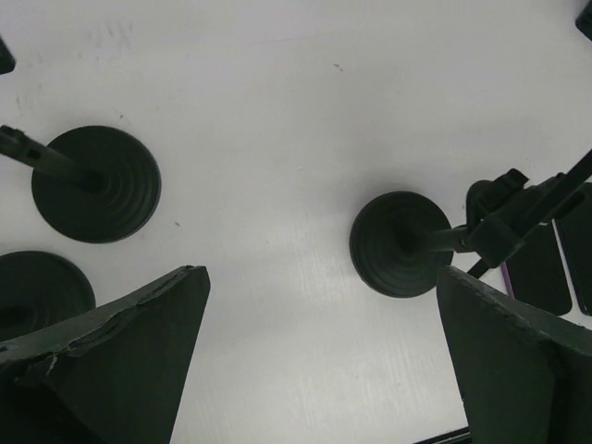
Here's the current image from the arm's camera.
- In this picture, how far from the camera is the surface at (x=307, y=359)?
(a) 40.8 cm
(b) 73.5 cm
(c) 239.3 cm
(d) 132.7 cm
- a
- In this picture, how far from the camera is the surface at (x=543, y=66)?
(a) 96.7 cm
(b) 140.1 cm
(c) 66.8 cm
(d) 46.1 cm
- d
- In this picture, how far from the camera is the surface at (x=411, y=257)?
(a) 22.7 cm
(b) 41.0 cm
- b
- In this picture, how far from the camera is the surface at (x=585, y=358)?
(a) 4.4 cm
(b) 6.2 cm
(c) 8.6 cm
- b
